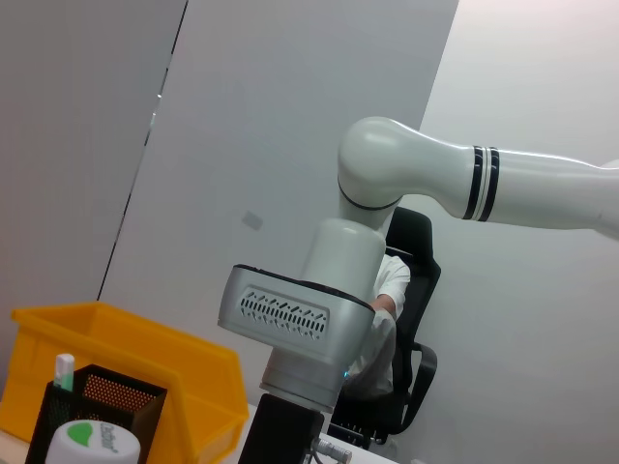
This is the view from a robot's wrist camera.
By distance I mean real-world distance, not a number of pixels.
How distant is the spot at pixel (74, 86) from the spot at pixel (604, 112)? 7.3 ft
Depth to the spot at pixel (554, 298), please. 8.6 ft
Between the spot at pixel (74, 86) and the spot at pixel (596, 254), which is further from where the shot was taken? the spot at pixel (596, 254)
